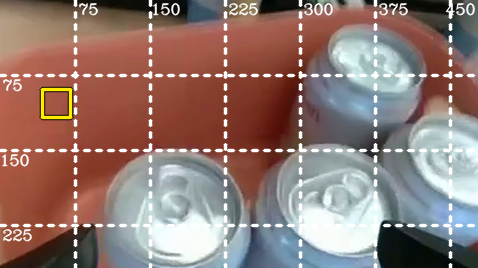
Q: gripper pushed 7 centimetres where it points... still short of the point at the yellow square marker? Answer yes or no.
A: Yes.
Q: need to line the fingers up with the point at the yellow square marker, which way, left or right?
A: Left.
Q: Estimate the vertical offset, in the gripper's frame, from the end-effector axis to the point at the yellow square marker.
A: 1.4 centimetres up.
